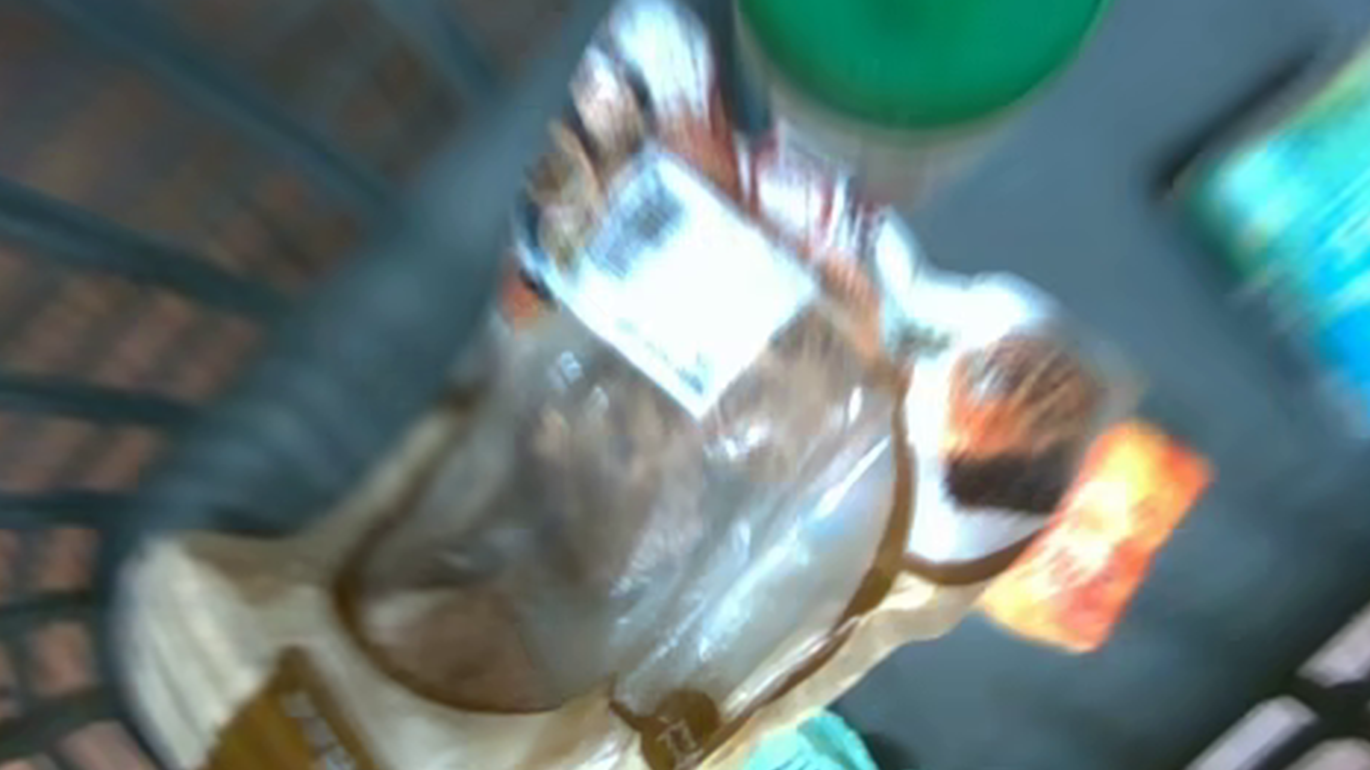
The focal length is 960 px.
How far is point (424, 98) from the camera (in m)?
0.206
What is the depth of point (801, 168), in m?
0.216
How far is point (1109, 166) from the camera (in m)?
0.232
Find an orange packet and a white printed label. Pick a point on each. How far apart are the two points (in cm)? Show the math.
Orange packet: pixel (1059, 598), depth: about 21.6 cm
White printed label: pixel (686, 289), depth: about 21.6 cm
Offset in the image plane: about 11.0 cm
Depth offset = 21.6 - 21.6 = 0.0 cm
Straight-line distance = sqrt(offset in the image plane^2 + depth offset^2) = sqrt(11.0^2 + 0.0^2) = 11.0 cm
